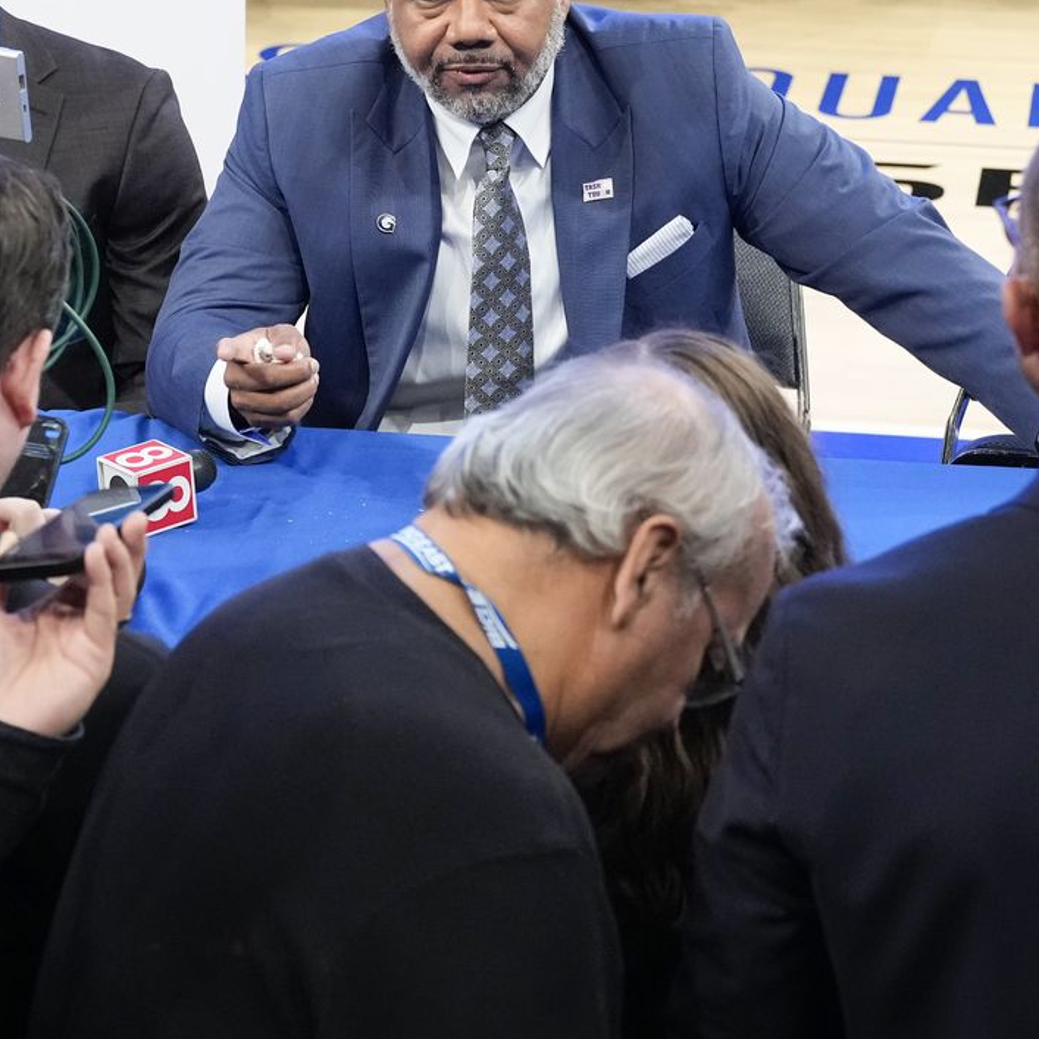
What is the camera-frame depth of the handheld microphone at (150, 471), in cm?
278.3
